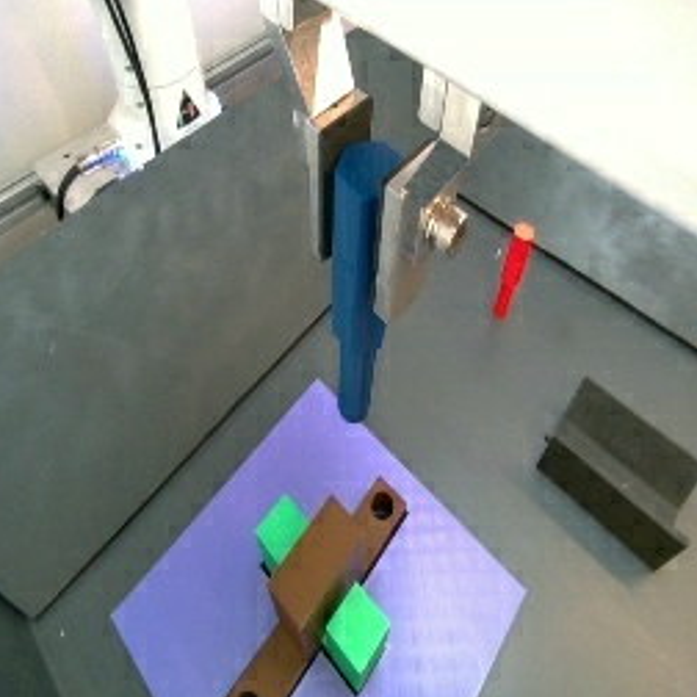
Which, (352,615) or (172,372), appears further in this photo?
(172,372)

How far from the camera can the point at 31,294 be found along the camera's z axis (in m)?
0.367

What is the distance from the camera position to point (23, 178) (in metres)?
0.729

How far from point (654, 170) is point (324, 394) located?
37.3 cm

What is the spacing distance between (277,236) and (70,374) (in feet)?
0.782

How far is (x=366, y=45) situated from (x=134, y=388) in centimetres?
46.6

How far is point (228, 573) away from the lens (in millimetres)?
342

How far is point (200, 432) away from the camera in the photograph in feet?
1.479

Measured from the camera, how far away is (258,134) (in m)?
0.492

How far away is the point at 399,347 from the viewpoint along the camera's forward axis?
1.721ft

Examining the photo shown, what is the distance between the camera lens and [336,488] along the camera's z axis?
37.9 cm

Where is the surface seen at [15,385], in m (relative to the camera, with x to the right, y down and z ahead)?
(-0.285, 0.024, 0.360)

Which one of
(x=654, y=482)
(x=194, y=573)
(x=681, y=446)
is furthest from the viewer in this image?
(x=681, y=446)

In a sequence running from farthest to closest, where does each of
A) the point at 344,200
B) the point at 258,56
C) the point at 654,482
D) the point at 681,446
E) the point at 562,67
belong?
1. the point at 258,56
2. the point at 681,446
3. the point at 654,482
4. the point at 344,200
5. the point at 562,67

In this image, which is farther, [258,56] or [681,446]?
[258,56]

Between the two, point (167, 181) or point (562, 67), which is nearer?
point (562, 67)

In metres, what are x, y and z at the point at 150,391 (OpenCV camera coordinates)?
(-0.196, 0.032, 0.423)

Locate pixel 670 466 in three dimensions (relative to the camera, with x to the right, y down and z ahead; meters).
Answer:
(0.314, 0.086, 0.425)

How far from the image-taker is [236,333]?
1.556 feet

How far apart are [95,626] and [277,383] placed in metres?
0.244

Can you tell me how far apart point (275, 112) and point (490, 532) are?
416 mm

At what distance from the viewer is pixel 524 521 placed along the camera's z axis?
0.422 metres

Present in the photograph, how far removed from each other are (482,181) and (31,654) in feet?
2.160
